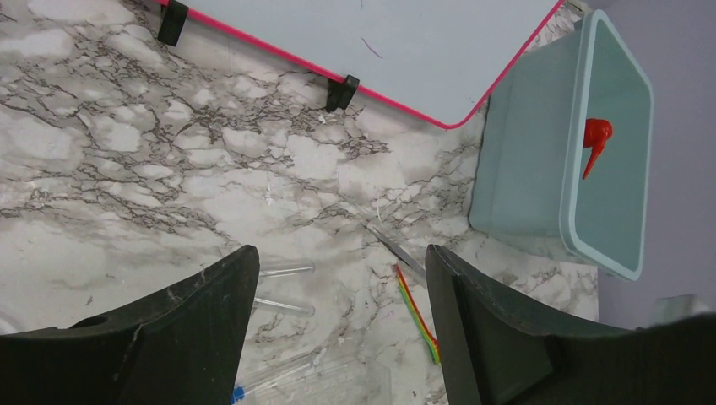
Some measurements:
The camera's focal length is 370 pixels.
Q: Swinging the camera right or left would put the teal bin at pixel column 567, row 218 farther from the centre of view. Which is it?
A: Left.
Q: If a hook dragged the teal bin at pixel column 567, row 218 horizontally until it reached the nearer side edge of the picture, would it move left or right?
A: Right.
